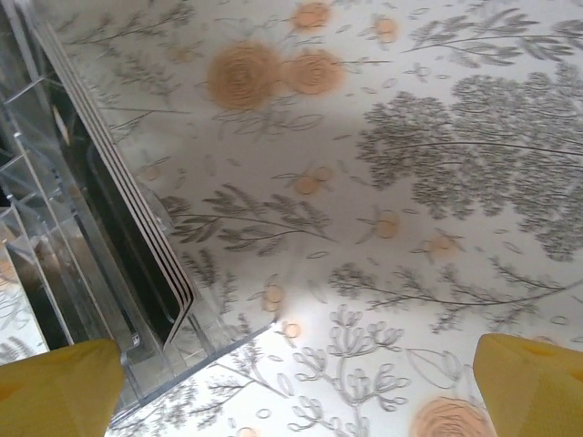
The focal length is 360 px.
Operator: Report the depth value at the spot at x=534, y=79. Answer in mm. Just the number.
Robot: 192
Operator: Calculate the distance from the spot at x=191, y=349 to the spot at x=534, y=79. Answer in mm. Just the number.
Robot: 233
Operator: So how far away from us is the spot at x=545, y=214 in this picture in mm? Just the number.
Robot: 177
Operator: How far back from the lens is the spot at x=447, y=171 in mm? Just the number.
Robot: 187
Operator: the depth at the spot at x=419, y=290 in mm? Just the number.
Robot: 176
